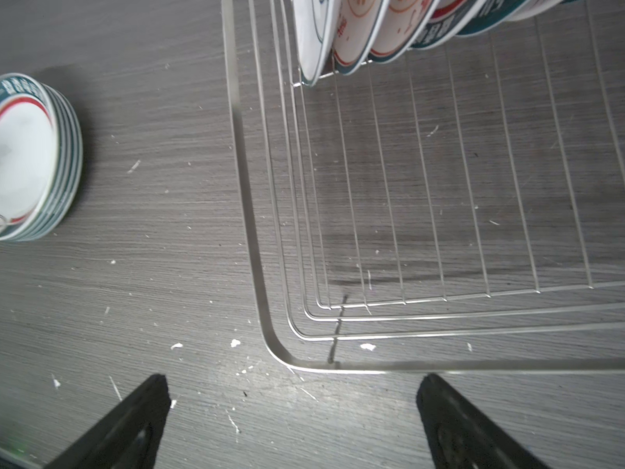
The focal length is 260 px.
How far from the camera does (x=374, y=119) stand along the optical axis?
0.834 feet

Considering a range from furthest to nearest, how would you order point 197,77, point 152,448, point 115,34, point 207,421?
point 115,34 > point 197,77 > point 207,421 > point 152,448

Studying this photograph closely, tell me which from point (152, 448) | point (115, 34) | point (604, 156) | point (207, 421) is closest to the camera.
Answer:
point (152, 448)

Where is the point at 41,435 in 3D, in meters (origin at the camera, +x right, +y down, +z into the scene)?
(-0.370, 0.258, 0.328)

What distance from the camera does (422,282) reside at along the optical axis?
236 millimetres

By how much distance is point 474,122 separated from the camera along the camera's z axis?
23.5 cm

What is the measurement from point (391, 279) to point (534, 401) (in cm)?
13.3

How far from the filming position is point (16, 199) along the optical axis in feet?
1.090

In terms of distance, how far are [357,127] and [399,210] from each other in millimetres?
85

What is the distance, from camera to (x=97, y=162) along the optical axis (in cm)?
33.4

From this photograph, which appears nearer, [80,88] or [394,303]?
[394,303]

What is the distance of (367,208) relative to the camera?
251 millimetres

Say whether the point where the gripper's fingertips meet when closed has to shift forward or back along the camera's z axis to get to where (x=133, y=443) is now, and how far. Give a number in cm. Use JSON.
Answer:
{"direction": "back", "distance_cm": 2.4}

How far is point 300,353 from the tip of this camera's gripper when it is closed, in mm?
172

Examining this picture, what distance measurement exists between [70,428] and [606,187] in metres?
0.607

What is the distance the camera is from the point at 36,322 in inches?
13.53

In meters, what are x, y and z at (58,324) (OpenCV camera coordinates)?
(-0.348, 0.116, 0.333)

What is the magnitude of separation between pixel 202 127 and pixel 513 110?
303 mm

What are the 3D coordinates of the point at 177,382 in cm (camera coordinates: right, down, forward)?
(-15.4, 15.7, 28.6)

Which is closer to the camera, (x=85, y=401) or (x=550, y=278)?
(x=550, y=278)

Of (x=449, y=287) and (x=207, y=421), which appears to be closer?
(x=449, y=287)

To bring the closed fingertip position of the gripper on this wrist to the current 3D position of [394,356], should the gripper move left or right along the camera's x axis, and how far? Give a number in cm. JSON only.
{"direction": "right", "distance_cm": 7.9}

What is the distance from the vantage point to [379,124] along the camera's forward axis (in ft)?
0.830

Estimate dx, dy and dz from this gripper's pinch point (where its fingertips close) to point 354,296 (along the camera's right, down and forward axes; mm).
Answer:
(46, 3, 154)

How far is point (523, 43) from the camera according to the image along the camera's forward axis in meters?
0.230

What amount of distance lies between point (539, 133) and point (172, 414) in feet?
1.429

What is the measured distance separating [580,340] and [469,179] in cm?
13.7
